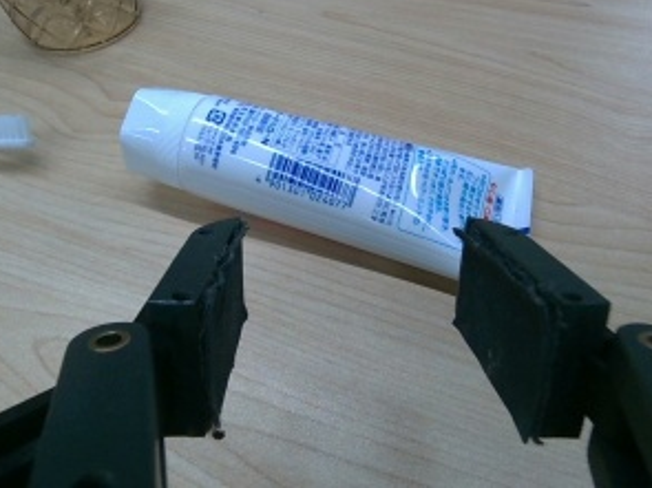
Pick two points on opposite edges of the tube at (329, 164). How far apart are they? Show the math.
True size ~ 4.0 cm
Edges: (313, 232), (338, 127)
Apparent size = sqrt((338 - 313)**2 + (232 - 127)**2) = 108 px
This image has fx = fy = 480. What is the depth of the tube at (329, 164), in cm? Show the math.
Distance = focal length * true size / apparent size = 480 * 4.0 / 108 = 17.8 cm
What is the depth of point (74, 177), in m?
0.210
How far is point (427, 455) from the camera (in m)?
0.140
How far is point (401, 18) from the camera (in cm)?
27.2
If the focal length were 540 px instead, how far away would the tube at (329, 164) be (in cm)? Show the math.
Distance = focal length * true size / apparent size = 540 * 4.0 / 108 = 20.0 cm
